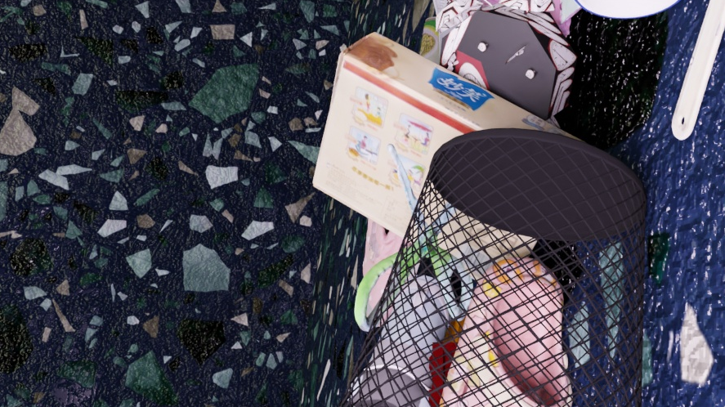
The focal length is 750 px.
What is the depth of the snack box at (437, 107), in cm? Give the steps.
Endpoints: (370, 33), (569, 136)
Physical span ≈ 19.3 cm
Span in pixels = √((569 - 370)² + (136 - 33)²) = 224 px
Depth = focal length · physical span / span in pixels = 750 · 19.3 / 224 = 64.6 cm
